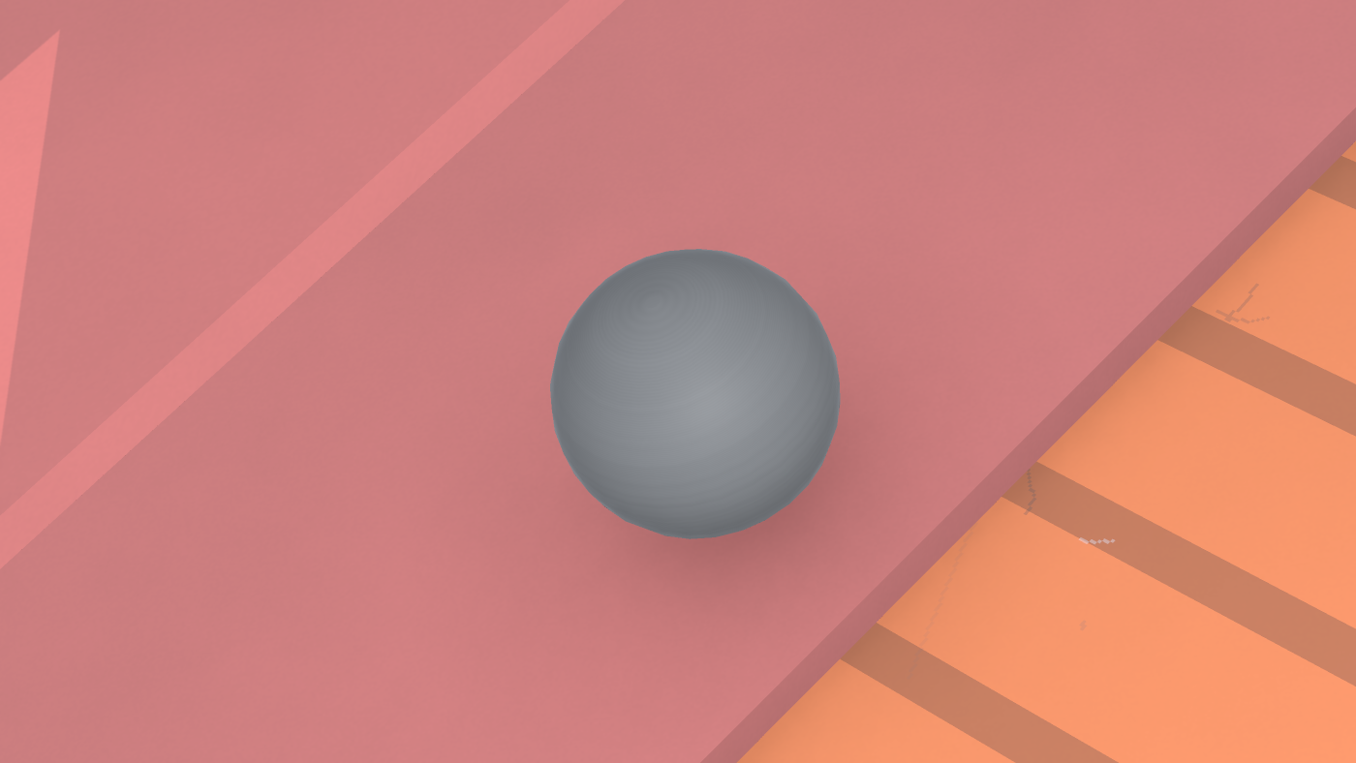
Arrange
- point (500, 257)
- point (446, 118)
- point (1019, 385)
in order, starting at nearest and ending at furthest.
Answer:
1. point (446, 118)
2. point (1019, 385)
3. point (500, 257)

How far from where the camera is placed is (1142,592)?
0.561 metres

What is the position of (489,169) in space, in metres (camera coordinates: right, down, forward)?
(-0.032, -0.036, 0.649)

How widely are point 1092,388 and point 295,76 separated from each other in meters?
0.161

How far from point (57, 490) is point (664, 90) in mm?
223

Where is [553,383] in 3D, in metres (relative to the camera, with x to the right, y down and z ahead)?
(-0.019, 0.000, 0.569)

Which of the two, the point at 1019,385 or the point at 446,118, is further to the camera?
the point at 1019,385

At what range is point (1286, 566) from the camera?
0.557 m

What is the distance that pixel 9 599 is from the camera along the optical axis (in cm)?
62.0

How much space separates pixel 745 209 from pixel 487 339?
0.156 feet

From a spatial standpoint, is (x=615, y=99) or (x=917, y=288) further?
(x=615, y=99)

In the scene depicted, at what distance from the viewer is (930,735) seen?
21.91 inches

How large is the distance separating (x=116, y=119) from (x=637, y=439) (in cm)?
10.7

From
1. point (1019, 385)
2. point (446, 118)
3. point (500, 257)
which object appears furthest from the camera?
point (500, 257)

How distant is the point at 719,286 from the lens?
1.833ft

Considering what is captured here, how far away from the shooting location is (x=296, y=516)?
0.612 metres

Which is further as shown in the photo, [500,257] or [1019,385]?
[500,257]

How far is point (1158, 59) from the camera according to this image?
2.031ft

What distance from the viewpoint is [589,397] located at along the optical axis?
1.831ft

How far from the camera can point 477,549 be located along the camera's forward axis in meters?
0.596

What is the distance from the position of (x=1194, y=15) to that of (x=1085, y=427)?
8.1cm

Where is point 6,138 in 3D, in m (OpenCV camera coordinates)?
(-0.086, -0.031, 0.484)

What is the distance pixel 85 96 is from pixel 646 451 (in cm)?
11.0
